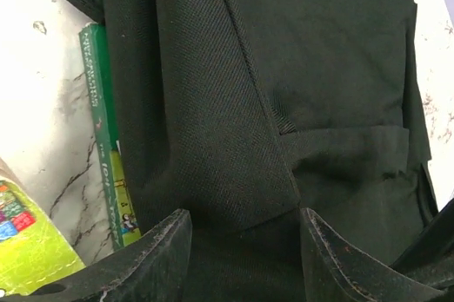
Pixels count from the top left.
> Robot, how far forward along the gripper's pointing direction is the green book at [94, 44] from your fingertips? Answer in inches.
3.8 in.
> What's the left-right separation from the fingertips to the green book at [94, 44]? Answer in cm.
Left by 8.0 cm.
